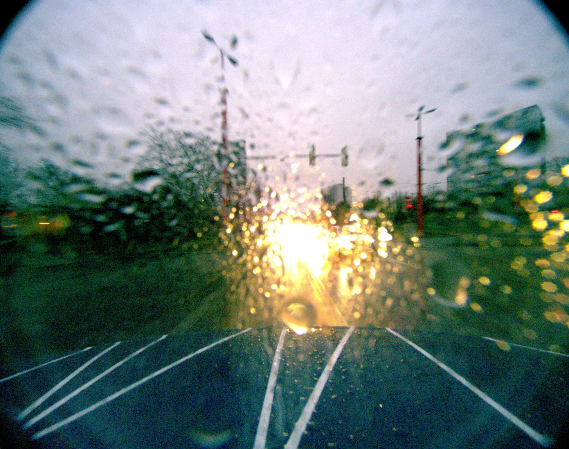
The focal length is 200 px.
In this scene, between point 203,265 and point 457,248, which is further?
point 457,248

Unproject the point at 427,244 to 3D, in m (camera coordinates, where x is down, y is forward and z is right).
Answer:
(1.28, 14.38, 10.25)

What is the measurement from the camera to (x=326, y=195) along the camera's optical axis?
43409mm

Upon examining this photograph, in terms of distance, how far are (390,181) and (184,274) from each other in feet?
51.1

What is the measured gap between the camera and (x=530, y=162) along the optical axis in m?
69.8

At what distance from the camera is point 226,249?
1227 centimetres

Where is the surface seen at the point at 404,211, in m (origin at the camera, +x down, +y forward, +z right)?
(-1.15, 15.56, 9.28)

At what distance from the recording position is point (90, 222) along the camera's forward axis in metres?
19.9

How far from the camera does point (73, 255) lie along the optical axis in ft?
42.4

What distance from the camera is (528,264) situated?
7236mm

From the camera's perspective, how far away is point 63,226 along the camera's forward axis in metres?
16.4

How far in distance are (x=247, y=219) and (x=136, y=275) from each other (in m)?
40.7

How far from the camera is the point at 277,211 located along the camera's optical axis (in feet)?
230

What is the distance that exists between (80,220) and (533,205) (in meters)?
85.9

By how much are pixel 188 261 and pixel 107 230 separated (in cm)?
1313

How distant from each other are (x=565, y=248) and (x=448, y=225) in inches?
1841

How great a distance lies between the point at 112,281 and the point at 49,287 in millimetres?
1614

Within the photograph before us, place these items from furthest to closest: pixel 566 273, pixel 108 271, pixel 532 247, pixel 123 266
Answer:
pixel 532 247
pixel 123 266
pixel 108 271
pixel 566 273

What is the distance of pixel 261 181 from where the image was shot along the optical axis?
31636mm

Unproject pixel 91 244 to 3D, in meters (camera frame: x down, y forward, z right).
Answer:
(1.40, 16.10, -15.67)

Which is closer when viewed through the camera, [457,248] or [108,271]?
[108,271]

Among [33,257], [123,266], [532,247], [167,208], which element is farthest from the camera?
[167,208]

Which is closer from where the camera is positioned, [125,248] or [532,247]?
[532,247]
